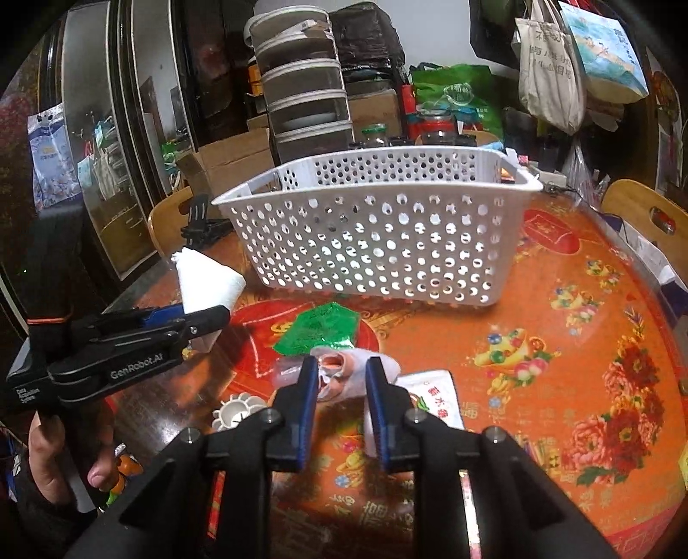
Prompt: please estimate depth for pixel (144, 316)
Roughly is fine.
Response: Around 17 centimetres.

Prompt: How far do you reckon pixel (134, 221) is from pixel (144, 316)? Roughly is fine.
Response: Around 114 centimetres.

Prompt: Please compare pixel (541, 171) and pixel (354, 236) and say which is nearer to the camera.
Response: Pixel (354, 236).

